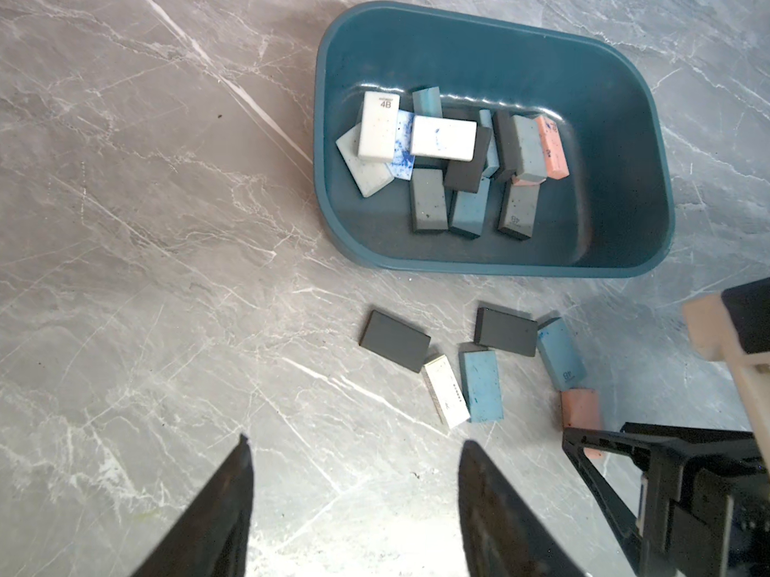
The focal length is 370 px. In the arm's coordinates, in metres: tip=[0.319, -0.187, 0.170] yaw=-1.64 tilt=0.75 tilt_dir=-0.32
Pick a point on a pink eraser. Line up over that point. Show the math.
Pink eraser: at (580, 408)
Spot straight below the gripper: (307, 397)
Error right in the image ≈ 0.197 m
Error up in the image ≈ -0.010 m
Image right, in the arm's axes = (cos(yaw), sin(yaw)) = (cos(-1.64), sin(-1.64)) = (-0.069, -0.998)
Image up, in the arm's axes = (-sin(yaw), cos(yaw)) = (0.998, -0.069)
Move = error right · image right + error up · image up = 0.197 · (-0.069, -0.998) + (-0.010) · (0.998, -0.069) = (-0.024, -0.196) m
Target = tip + move = (0.319, -0.187) + (-0.024, -0.196) = (0.295, -0.383) m
Distance to move = √((-0.024)² + (-0.196)²) = 0.197 m
Already lined up (within 0.02 m)? 0.197 ≥ 0.02, so no
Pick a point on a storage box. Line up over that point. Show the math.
Storage box: at (643, 169)
Spot straight below the gripper: (307, 397)
Error right in the image ≈ 0.232 m
Error up in the image ≈ 0.146 m
Image right, in the arm's axes = (cos(yaw), sin(yaw)) = (cos(-1.64), sin(-1.64)) = (-0.069, -0.998)
Image up, in the arm's axes = (-sin(yaw), cos(yaw)) = (0.998, -0.069)
Move = error right · image right + error up · image up = 0.232 · (-0.069, -0.998) + 0.146 · (0.998, -0.069) = (0.130, -0.242) m
Target = tip + move = (0.319, -0.187) + (0.130, -0.242) = (0.449, -0.429) m
Distance to move = √(0.130² + (-0.242)²) = 0.275 m
Already lined up (within 0.02 m)? 0.275 ≥ 0.02, so no
